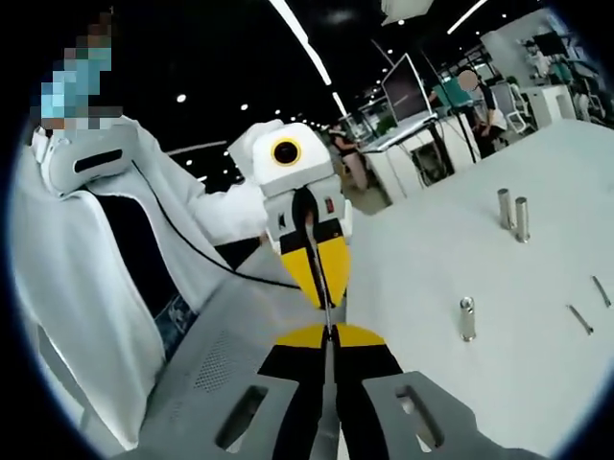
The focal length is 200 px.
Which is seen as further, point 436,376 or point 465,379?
point 436,376

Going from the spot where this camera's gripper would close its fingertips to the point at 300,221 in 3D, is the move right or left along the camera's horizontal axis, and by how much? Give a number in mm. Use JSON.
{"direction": "left", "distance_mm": 21}

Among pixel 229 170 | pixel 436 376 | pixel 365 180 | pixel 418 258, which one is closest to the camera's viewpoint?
pixel 436 376

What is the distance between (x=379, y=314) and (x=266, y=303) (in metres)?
0.165

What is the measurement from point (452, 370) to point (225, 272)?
315 millimetres

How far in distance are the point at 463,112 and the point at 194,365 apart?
7.907 feet

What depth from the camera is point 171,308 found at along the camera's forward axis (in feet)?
0.586

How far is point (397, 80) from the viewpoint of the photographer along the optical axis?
0.597 metres

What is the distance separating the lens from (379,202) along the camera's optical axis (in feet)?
9.180

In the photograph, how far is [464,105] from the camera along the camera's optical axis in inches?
44.29

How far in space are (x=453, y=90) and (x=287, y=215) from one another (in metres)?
1.903

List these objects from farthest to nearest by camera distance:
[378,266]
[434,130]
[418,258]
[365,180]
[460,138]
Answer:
[365,180]
[460,138]
[434,130]
[378,266]
[418,258]

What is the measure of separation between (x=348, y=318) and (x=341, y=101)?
193.01 inches

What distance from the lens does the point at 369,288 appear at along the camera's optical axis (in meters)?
0.329

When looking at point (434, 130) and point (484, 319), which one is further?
point (434, 130)

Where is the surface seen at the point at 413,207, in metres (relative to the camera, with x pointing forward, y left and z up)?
(0.482, -0.244, 0.072)

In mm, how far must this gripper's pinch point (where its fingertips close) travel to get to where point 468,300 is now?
125

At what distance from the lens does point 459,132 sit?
4.721ft

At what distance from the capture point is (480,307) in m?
0.172

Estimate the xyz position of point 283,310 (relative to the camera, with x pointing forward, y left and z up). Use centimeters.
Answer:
(28.8, 5.3, -11.3)

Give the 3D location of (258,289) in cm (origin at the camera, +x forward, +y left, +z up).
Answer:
(29.0, 9.1, -8.2)

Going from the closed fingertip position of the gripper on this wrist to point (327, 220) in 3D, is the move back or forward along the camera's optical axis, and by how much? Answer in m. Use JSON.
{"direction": "forward", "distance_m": 0.036}

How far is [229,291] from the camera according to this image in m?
0.265

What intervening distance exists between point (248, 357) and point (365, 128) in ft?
15.830

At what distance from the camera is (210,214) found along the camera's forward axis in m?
0.323

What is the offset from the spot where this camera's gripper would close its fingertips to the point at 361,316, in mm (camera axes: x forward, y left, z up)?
(160, -59, -60)
